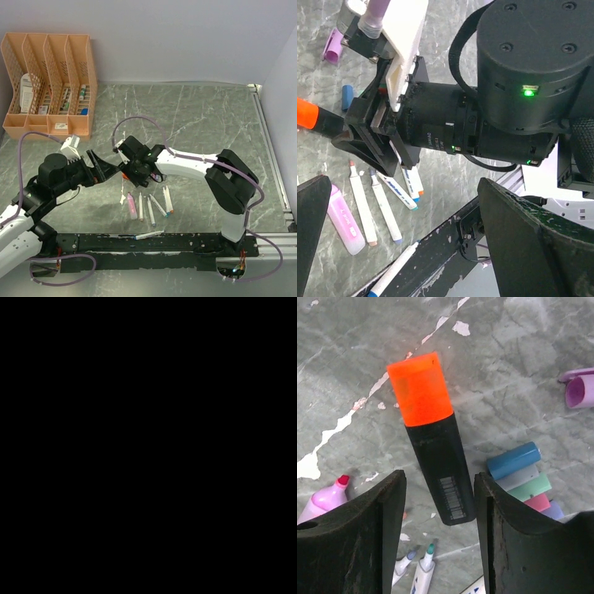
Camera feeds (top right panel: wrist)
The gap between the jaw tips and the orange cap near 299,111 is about 17.2 centimetres.
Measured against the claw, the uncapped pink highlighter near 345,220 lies left.
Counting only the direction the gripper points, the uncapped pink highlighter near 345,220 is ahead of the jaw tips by 4.8 centimetres.
